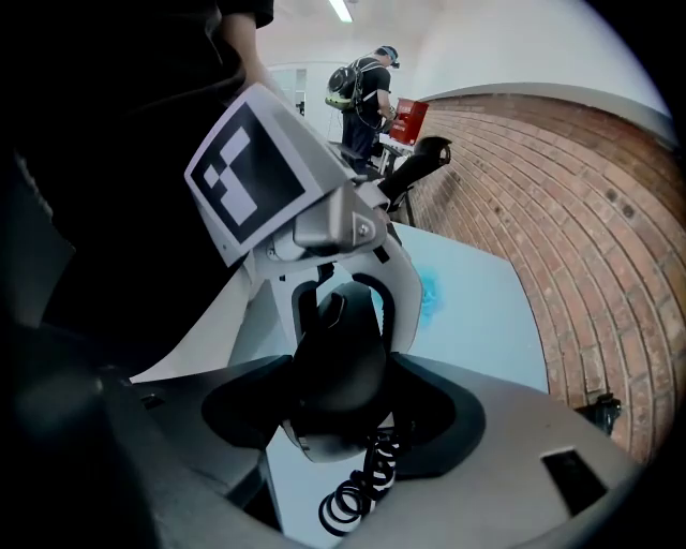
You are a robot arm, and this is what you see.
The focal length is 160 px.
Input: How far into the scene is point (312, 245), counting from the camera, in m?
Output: I'd estimate 0.085 m.
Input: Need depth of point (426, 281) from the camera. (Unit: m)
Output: 0.298 m, roughly.
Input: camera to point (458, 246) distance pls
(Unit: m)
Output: It's 0.456 m away.
